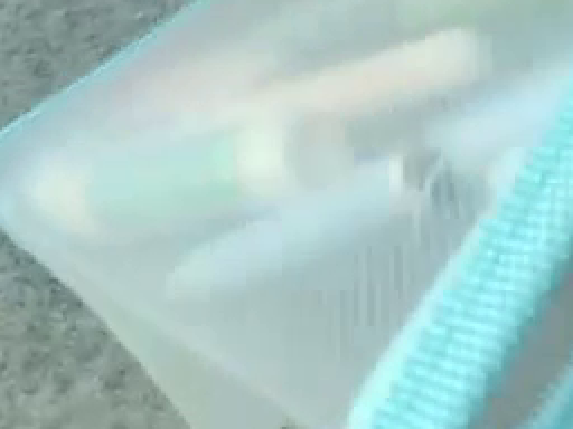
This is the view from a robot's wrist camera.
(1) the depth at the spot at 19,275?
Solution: 260 mm
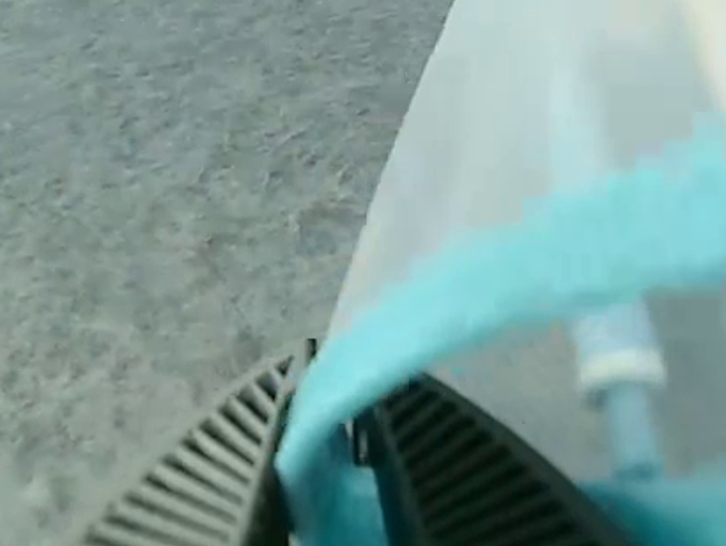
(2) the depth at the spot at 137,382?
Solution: 225 mm
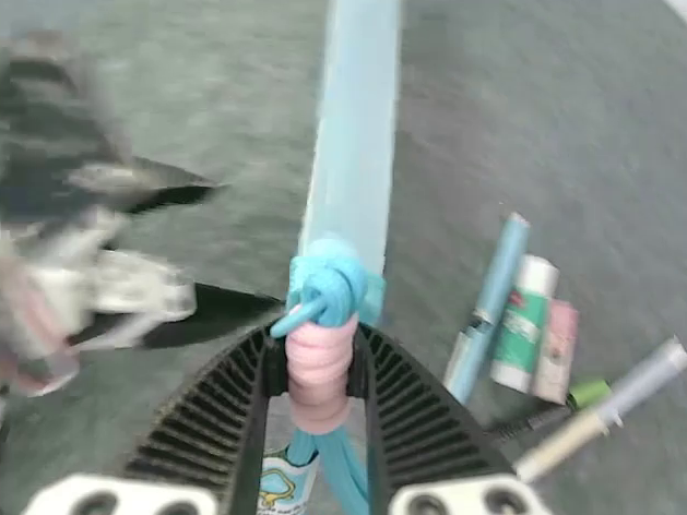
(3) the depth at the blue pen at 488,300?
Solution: 321 mm
